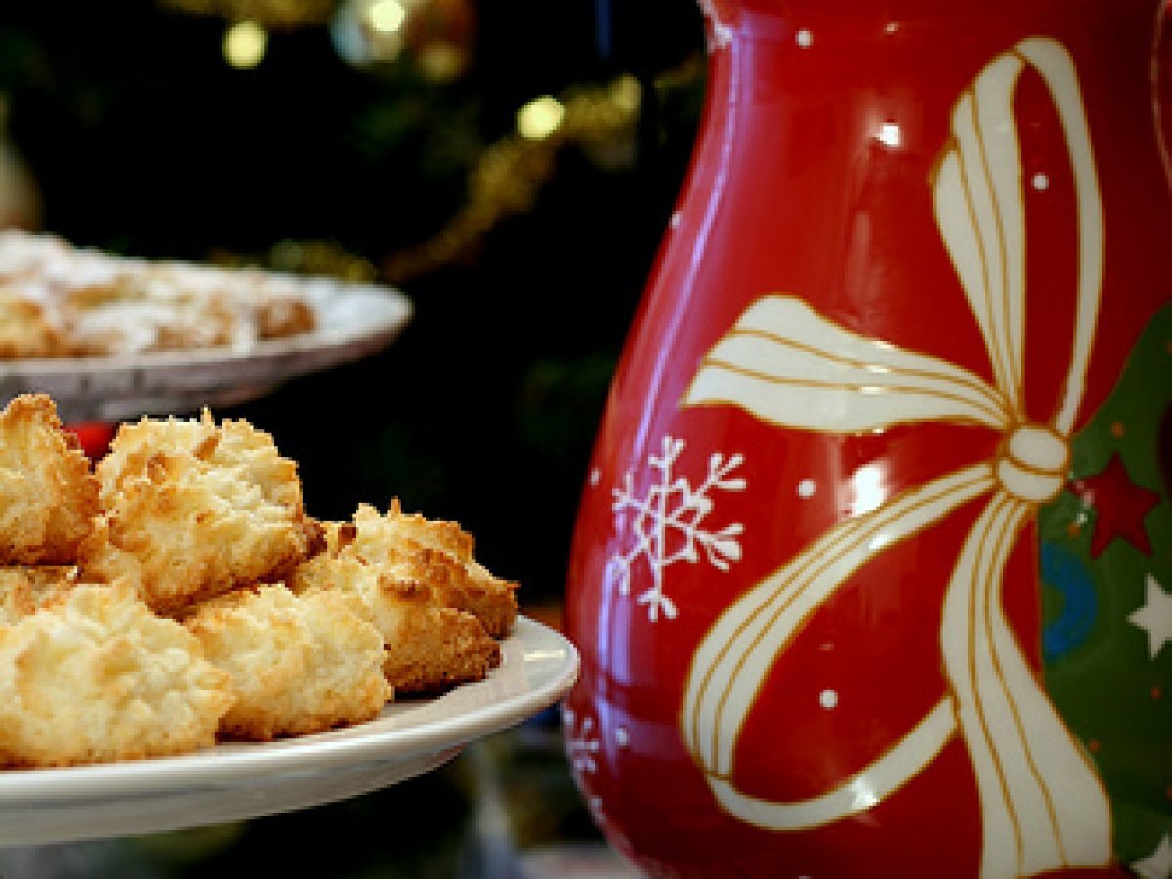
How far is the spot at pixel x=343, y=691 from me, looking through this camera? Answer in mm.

I'd estimate 516 millimetres.

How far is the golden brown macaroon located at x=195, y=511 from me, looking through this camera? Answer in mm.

I'd estimate 546 millimetres.

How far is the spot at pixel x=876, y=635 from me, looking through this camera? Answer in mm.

I'd estimate 554 millimetres.

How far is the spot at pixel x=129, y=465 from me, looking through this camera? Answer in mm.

I'd estimate 572 millimetres.

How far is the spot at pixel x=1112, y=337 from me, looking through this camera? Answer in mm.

I'd estimate 558 millimetres.

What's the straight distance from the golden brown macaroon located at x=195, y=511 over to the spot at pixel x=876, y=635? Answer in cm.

I'd say 14.1 centimetres.

